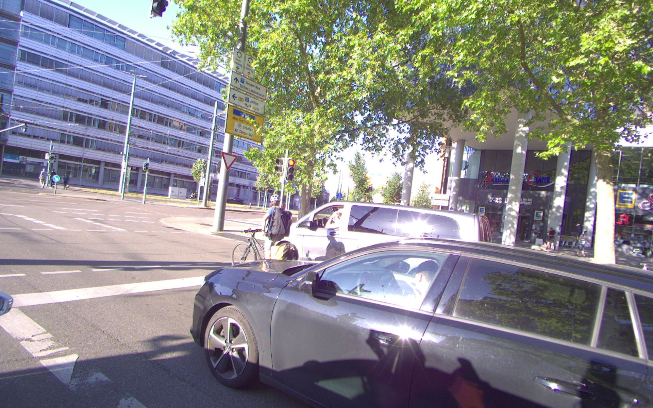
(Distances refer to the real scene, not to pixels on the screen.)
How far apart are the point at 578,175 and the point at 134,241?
38.6 m

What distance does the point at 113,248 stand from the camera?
27.1 ft

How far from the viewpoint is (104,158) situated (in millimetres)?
54284

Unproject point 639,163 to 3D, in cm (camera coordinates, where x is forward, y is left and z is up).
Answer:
(3696, -3428, 531)

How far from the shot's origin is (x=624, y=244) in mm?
31016

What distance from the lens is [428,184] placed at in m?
53.3

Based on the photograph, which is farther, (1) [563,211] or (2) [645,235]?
(2) [645,235]

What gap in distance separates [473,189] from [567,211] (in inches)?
360

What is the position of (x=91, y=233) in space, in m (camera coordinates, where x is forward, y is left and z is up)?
(10.00, 7.03, -0.59)

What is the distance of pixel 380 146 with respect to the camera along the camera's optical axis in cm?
1797

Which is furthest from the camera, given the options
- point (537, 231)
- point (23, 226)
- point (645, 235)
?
point (645, 235)

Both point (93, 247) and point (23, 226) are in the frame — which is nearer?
point (93, 247)

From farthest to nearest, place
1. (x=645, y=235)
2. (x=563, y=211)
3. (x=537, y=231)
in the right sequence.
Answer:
1. (x=645, y=235)
2. (x=537, y=231)
3. (x=563, y=211)

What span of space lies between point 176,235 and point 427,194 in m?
46.7

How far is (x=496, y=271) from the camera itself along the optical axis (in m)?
1.97

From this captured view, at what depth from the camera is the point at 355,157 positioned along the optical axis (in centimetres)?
3863

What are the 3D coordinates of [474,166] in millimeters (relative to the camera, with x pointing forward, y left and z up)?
(39785, -17323, 5334)

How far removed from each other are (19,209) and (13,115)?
46.2m

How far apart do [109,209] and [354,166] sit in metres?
25.3

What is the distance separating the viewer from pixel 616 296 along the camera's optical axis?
5.57 ft

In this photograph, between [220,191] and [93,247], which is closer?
[93,247]

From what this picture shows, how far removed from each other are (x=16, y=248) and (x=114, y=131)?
57.8m

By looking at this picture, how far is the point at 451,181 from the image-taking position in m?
39.9
